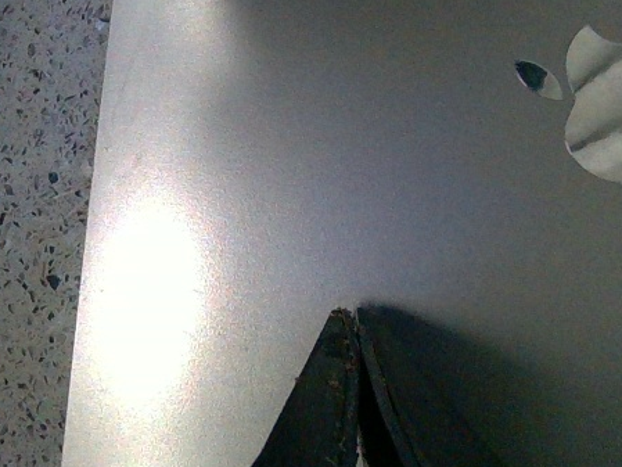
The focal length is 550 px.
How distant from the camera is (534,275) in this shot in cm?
10.3

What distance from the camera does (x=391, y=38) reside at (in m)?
0.11

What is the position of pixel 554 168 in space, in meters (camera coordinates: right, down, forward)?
(0.046, -0.012, 0.104)

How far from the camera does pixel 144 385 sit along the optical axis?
11.9 centimetres

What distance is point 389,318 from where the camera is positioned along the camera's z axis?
0.352ft

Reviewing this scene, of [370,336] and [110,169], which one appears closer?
[370,336]

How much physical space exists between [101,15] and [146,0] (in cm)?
1.4

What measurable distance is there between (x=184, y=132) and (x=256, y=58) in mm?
23

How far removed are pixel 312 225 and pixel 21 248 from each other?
77 millimetres

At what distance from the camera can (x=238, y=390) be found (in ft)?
0.36

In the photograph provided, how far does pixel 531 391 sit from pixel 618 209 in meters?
0.04

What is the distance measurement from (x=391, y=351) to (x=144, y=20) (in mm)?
97

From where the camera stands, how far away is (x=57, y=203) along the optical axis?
13.4 centimetres

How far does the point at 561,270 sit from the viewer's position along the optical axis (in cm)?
10.2

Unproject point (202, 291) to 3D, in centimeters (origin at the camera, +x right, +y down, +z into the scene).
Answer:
(-2.3, 1.2, 11.5)

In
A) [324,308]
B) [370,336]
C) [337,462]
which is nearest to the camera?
[337,462]

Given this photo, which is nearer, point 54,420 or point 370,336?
point 370,336

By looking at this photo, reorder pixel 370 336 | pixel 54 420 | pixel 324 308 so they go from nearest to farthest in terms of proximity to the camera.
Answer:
1. pixel 370 336
2. pixel 324 308
3. pixel 54 420

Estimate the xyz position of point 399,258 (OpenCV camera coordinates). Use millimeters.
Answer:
(17, 5, 108)

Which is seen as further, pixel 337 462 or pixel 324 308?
pixel 324 308

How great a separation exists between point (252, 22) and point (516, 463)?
102mm

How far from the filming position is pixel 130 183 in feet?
0.41

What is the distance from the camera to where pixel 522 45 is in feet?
0.35
